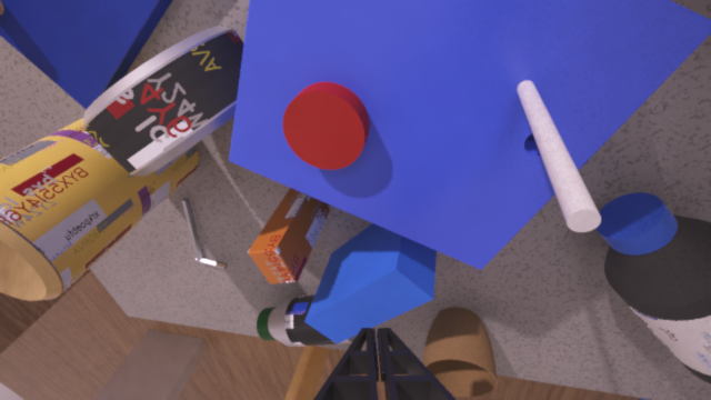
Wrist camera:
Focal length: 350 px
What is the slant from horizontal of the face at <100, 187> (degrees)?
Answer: 90
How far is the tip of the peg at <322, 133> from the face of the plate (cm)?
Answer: 1.0
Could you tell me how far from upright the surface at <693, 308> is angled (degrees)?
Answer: 88
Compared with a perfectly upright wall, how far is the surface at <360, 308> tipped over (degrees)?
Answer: 90
